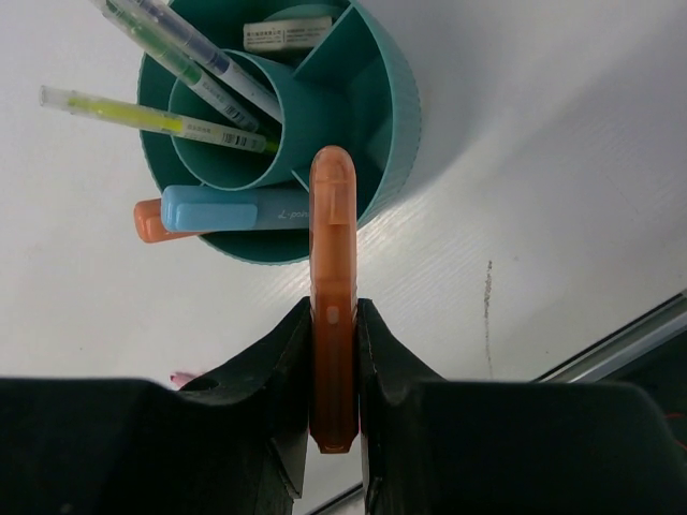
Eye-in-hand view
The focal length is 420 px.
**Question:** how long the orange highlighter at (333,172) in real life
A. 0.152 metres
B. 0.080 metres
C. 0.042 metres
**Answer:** B

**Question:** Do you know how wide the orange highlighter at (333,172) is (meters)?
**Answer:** 0.012 metres.

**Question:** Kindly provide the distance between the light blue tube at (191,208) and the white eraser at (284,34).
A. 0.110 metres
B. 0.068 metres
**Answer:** A

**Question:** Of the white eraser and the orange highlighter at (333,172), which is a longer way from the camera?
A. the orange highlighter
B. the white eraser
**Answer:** B

